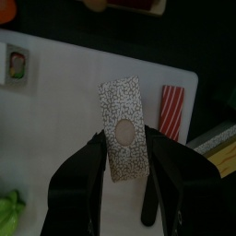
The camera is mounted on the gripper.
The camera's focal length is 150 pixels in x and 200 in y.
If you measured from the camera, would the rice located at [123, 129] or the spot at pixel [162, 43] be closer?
rice located at [123, 129]
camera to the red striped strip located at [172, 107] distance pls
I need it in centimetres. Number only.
18.9
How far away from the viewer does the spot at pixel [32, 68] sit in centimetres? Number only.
21.2
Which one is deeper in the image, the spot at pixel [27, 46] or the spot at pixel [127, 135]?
spot at pixel [27, 46]
